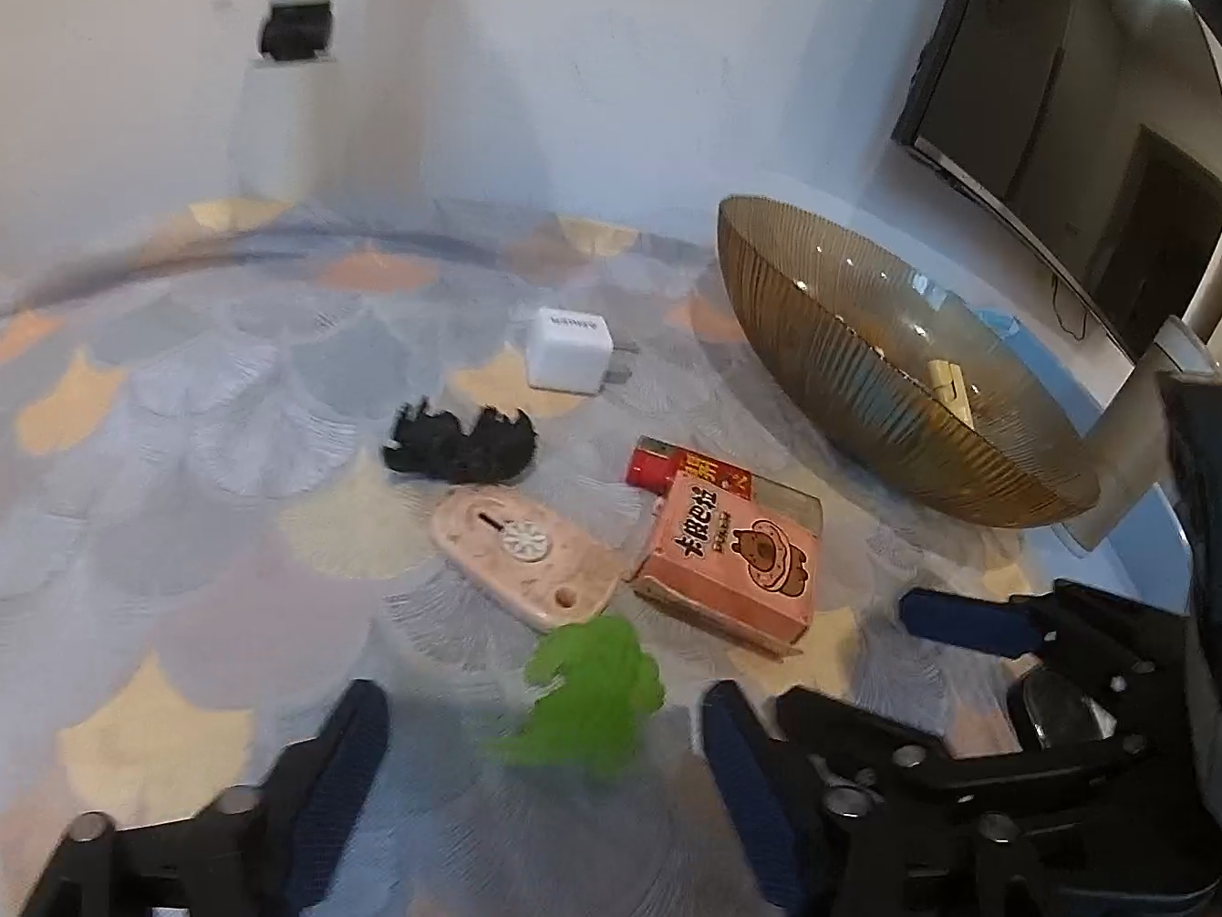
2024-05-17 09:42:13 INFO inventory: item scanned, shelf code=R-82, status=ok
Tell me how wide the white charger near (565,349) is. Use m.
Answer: 0.034 metres
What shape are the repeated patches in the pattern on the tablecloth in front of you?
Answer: Like fish scales or fans
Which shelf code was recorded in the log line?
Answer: The shelf code recorded was R-82.
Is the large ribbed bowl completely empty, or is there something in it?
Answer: The bowl has a small yellowish item in it.
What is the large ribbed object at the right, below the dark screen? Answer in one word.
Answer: Bowl
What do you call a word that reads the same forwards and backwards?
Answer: A word that reads the same in both directions is called a palindrome.
